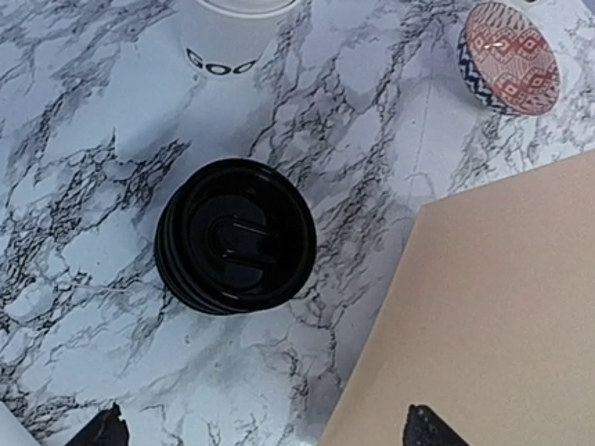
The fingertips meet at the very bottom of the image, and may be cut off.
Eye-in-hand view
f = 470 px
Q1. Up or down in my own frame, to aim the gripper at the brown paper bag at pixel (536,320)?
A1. Down

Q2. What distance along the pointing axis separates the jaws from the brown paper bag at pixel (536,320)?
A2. 8.3 centimeters

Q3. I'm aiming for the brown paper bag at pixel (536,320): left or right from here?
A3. Right

